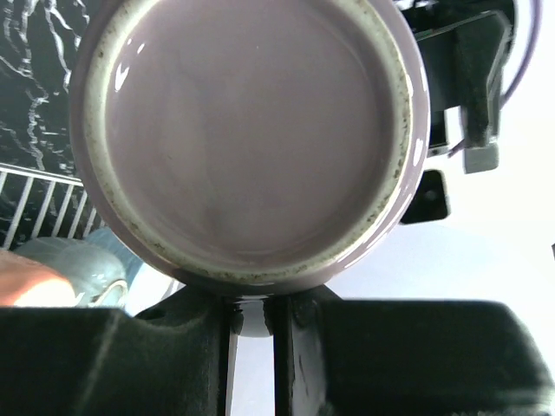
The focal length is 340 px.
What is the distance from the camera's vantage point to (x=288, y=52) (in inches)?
3.01

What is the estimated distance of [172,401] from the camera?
0.050 metres

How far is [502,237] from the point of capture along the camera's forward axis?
927 millimetres

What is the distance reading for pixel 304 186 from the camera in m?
0.081

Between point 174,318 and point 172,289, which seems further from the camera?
point 172,289

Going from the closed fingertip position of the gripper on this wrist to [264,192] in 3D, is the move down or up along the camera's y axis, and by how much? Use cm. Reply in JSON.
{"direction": "up", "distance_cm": 2.1}

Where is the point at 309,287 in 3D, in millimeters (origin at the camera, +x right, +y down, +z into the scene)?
(8, 19, 85)

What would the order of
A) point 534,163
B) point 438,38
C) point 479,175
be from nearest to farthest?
point 438,38 → point 534,163 → point 479,175

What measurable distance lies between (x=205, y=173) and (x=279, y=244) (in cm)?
2.5

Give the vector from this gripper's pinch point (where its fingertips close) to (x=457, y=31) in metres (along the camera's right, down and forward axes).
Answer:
(0.107, -0.116, 0.036)

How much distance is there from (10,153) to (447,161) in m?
0.800

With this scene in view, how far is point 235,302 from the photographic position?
0.314 feet

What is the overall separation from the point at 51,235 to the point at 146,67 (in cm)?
40.5

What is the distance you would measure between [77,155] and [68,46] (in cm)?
35.0

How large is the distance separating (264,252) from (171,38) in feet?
0.173

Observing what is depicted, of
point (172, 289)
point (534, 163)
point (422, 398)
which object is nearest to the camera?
point (422, 398)

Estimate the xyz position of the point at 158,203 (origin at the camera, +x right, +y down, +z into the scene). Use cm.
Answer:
(-2.9, -0.2, 8.2)

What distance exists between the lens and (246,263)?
8.1 cm

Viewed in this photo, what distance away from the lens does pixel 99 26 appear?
0.229 feet

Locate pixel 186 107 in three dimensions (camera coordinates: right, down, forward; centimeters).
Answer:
(-2.2, -2.4, 8.0)

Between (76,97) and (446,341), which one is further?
(76,97)

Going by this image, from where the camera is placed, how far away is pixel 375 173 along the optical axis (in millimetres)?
79

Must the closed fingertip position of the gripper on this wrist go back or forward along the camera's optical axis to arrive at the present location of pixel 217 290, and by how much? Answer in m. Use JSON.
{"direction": "back", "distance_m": 0.066}

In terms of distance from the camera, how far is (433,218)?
0.903 ft

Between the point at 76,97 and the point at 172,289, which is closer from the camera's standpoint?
the point at 76,97

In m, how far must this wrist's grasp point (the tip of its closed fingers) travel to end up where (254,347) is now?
0.650
